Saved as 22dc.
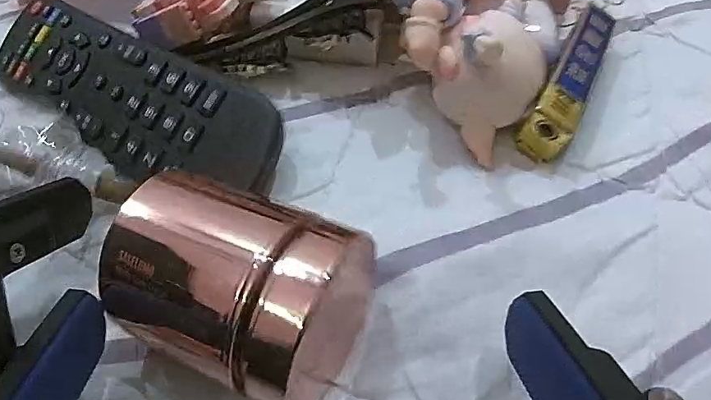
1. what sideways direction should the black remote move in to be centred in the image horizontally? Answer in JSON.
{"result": "right"}
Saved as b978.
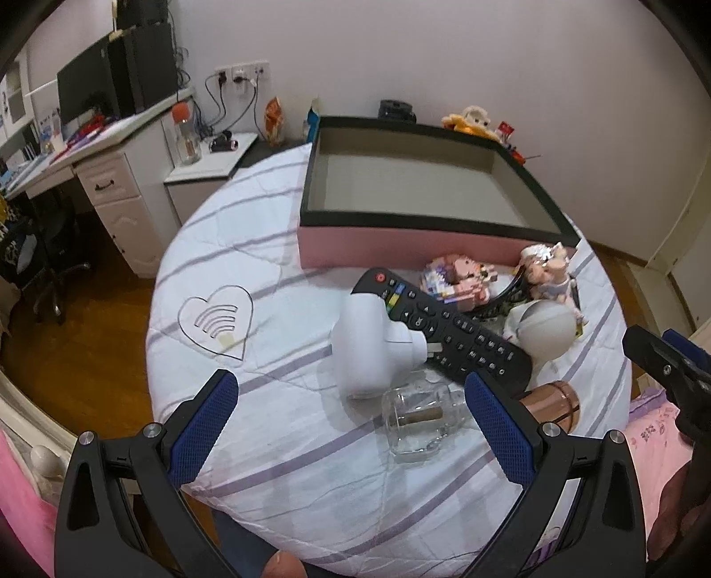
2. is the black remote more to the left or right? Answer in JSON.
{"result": "right"}
